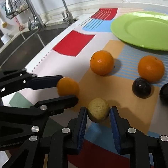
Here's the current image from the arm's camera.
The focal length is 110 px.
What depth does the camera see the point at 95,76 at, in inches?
roughly 7.3 inches
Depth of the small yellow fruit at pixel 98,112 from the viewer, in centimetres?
roughly 10.7 centimetres
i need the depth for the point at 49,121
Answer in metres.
roughly 0.161 metres
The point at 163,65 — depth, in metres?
roughly 0.119 metres
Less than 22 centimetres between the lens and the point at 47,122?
yes
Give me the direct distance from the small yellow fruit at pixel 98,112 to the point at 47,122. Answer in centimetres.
roughly 9.6 centimetres
